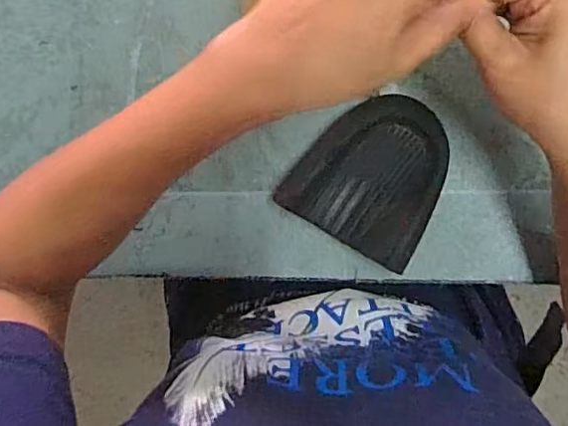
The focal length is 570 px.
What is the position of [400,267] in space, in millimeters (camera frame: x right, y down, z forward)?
(80, 37, 394)

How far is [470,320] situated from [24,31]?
1.377ft

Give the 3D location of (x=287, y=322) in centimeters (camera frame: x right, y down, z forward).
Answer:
(0.3, 8.0, 41.6)

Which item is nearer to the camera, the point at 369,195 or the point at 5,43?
the point at 369,195

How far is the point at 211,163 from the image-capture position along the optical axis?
0.429 m

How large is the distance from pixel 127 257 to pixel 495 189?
0.916ft

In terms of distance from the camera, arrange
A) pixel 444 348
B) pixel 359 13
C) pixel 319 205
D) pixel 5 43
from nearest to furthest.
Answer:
1. pixel 359 13
2. pixel 444 348
3. pixel 319 205
4. pixel 5 43

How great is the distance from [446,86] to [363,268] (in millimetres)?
140

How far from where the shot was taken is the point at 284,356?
1.085ft

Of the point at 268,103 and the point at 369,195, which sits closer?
the point at 268,103

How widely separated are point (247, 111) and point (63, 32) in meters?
0.251

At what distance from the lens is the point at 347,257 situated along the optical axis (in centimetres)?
42.2

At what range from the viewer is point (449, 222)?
1.340 feet

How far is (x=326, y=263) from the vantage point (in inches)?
16.65

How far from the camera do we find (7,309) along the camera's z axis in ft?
0.971

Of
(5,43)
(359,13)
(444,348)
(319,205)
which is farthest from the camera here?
(5,43)

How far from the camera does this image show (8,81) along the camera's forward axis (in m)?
0.444

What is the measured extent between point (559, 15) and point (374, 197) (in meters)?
0.164

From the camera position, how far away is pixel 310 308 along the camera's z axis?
1.357 ft

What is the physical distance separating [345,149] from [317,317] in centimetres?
11.9

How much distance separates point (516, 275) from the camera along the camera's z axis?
0.408m

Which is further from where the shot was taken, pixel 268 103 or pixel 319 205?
pixel 319 205

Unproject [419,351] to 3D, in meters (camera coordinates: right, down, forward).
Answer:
(0.080, 0.082, 0.339)
